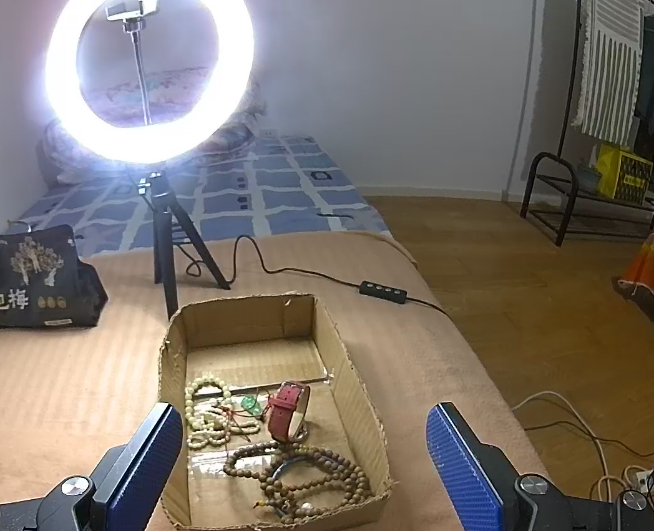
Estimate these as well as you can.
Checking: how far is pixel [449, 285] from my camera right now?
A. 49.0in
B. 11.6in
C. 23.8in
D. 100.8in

A

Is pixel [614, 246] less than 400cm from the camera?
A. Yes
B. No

A

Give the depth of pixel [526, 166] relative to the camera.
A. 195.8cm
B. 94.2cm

A

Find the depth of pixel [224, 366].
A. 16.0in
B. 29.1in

A

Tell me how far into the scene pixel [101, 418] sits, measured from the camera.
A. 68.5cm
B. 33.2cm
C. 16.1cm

B

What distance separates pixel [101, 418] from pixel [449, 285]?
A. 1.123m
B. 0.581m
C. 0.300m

A

